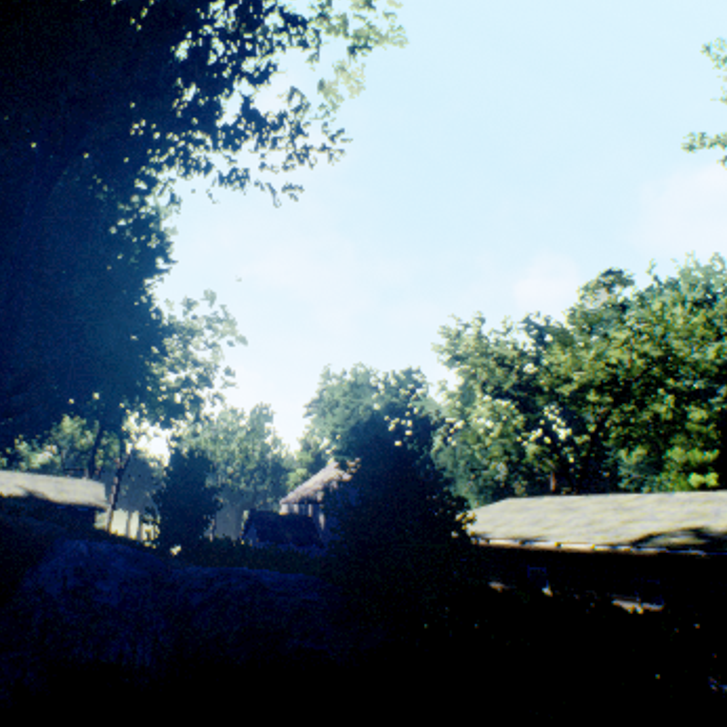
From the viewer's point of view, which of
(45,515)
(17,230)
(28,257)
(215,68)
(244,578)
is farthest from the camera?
(17,230)

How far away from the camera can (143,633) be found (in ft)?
38.7

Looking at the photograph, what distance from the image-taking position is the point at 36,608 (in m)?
11.6

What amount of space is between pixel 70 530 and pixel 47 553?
0.79 meters

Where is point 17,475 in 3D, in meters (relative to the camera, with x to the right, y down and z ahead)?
(-26.41, 8.69, 48.04)

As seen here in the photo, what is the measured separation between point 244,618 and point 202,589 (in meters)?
0.95

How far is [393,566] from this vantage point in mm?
13058

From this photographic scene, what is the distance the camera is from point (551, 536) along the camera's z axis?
26.1 m

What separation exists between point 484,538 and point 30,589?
20219mm

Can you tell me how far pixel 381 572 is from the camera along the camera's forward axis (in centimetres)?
1297

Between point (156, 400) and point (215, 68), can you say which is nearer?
point (215, 68)

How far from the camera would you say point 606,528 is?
25.6 metres

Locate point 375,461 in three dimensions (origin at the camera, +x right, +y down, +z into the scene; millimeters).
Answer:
(98, 1891, 13567)

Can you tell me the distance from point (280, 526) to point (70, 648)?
46.7 m

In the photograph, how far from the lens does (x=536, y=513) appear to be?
31505mm

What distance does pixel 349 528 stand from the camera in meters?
13.2

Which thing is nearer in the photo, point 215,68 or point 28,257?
point 28,257

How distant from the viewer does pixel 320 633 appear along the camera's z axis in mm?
13322

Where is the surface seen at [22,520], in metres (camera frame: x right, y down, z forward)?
(-7.54, 3.47, 13.95)

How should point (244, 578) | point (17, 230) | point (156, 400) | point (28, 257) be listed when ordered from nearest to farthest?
point (244, 578) → point (28, 257) → point (17, 230) → point (156, 400)

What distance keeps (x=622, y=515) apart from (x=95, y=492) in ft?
120

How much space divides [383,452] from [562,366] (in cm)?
3549
